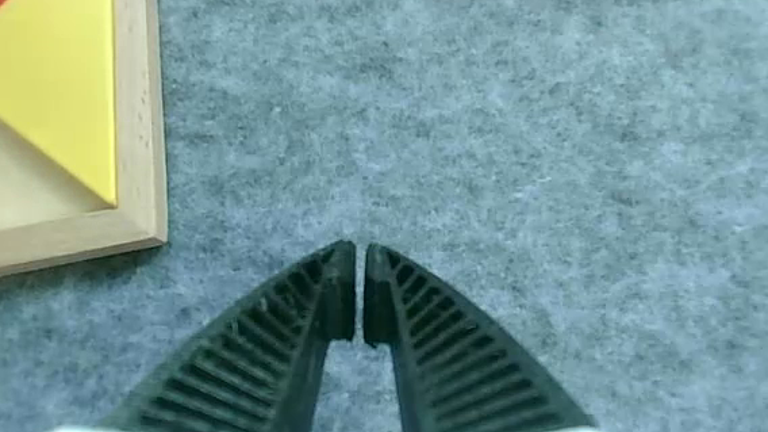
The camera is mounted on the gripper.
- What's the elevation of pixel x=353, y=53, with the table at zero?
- Its height is 0 millimetres.
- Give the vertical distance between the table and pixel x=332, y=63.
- Its height is 0 millimetres.
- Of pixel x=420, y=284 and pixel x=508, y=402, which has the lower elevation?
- It's pixel x=420, y=284.
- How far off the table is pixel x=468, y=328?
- It's 50 millimetres up.
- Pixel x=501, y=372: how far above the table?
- It's 58 millimetres up.
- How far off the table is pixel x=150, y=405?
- It's 68 millimetres up.
